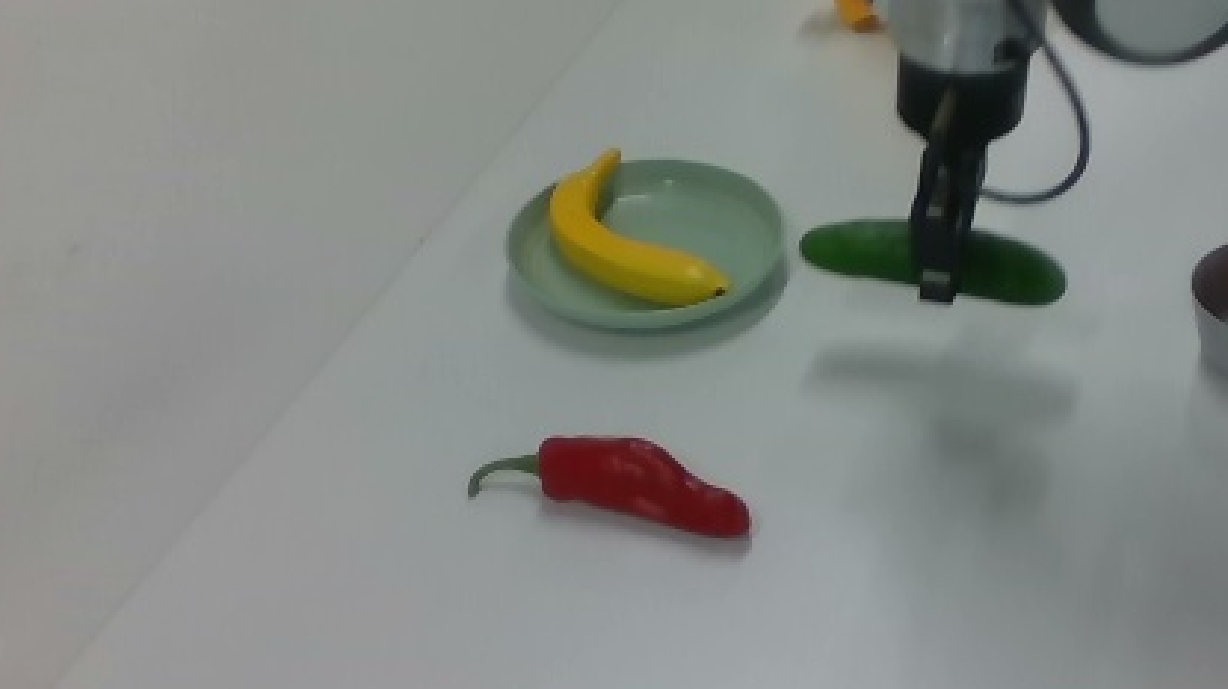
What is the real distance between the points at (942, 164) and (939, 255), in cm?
6.0
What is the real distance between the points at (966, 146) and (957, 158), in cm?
0.9
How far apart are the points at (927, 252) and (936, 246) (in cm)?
2.2
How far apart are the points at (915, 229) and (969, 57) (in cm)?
11.1
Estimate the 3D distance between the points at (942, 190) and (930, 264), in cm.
5.3
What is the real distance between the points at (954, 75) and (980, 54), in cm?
4.8
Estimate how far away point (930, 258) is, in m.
1.07
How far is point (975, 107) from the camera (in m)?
1.01
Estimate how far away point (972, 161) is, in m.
1.06
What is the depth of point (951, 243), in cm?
104.3
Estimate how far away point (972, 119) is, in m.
1.02
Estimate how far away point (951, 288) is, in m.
1.11
